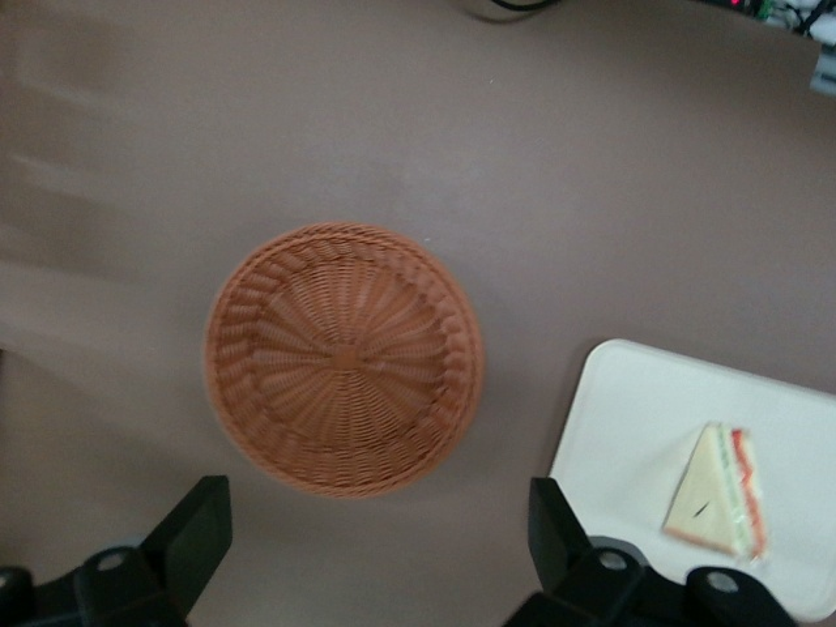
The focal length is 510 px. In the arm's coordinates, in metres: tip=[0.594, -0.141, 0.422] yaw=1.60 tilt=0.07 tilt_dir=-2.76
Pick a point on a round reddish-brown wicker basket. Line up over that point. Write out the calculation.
Round reddish-brown wicker basket: pixel (342, 359)
Going straight down, the gripper lands at: (417, 331)
Gap right in the image: about -0.085 m
Gap up in the image: about -0.032 m
Image right, in the arm's axes = (cos(yaw), sin(yaw)) = (cos(1.60), sin(1.60)) = (-0.029, 1.000)
Image up, in the arm's axes = (-sin(yaw), cos(yaw)) = (-1.000, -0.029)
Move = gap right * image right + gap up * image up = -0.085 * (-0.029, 1.000) + (-0.032) * (-1.000, -0.029) = (0.034, -0.084) m
Target = tip + move = (0.594, -0.141) + (0.034, -0.084) = (0.628, -0.225) m
Distance to move = sqrt(0.034^2 + (-0.084)^2) = 0.091 m
Already lined up (within 0.02 m)? 0.091 >= 0.02, so no
